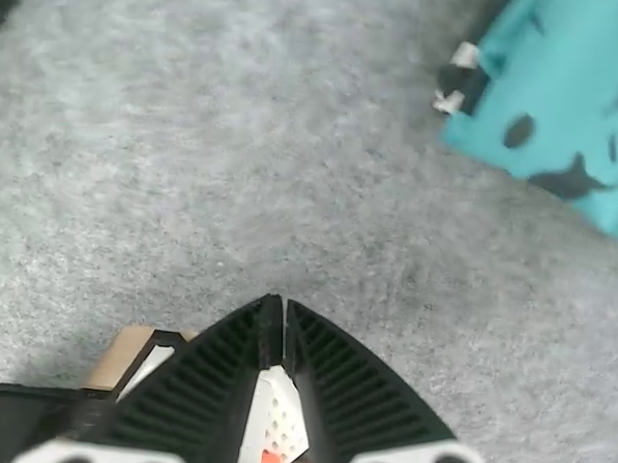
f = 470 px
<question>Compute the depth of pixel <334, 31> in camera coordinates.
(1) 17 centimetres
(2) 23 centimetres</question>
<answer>(1)</answer>
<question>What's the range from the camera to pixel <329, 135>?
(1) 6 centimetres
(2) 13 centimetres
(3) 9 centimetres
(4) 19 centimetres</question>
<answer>(4)</answer>
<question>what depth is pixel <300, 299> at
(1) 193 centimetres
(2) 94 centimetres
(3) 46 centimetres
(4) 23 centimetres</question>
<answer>(4)</answer>
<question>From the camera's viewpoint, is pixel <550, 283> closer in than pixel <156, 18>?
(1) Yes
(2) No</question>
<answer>(2)</answer>
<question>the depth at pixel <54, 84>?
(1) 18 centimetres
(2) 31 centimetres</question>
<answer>(1)</answer>
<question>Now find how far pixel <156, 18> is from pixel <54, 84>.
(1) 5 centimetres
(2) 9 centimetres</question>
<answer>(1)</answer>
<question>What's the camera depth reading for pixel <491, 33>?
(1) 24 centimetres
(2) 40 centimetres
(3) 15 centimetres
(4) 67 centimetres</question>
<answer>(3)</answer>
